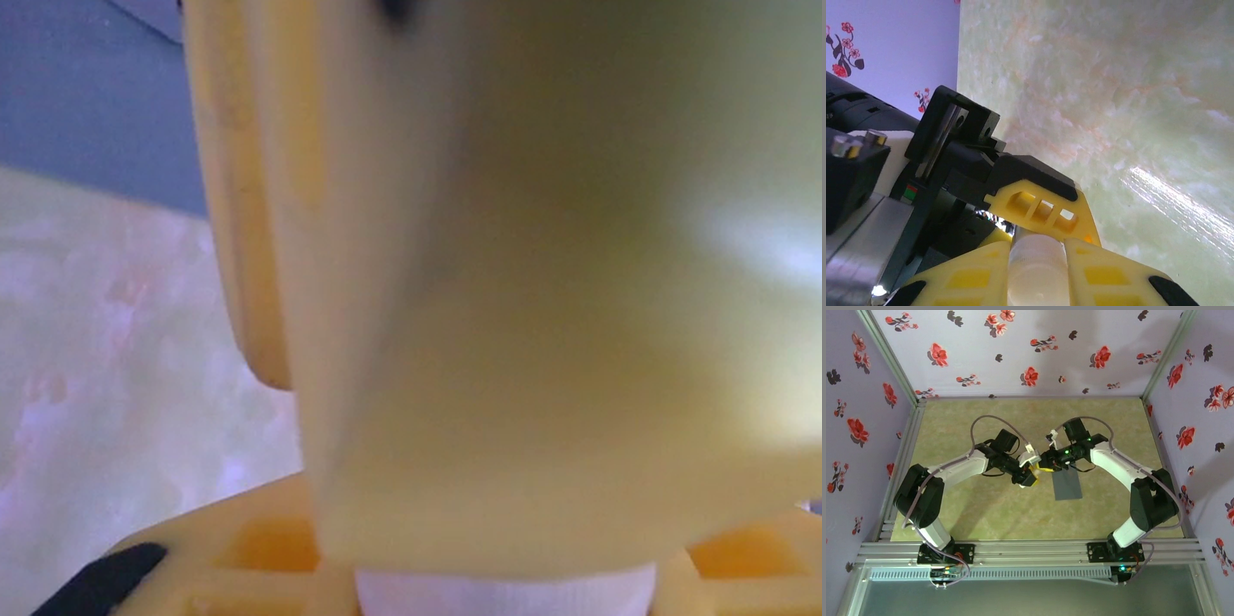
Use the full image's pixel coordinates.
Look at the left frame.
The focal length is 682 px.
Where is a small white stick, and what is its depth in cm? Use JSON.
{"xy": [506, 601], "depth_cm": 4.9}
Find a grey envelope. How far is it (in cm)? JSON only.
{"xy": [47, 68], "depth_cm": 19.6}
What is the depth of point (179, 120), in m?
0.208
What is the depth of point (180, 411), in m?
0.184
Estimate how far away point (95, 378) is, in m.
0.177
